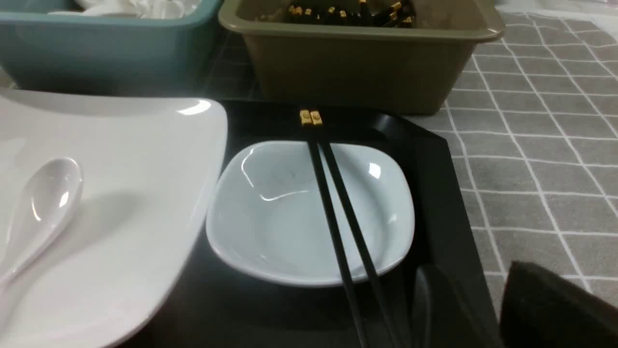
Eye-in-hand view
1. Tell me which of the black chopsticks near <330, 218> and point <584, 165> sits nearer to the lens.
The black chopsticks near <330, 218>
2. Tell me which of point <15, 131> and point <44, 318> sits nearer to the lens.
Point <44, 318>
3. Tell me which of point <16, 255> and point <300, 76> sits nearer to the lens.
Point <16, 255>
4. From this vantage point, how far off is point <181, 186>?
314 mm
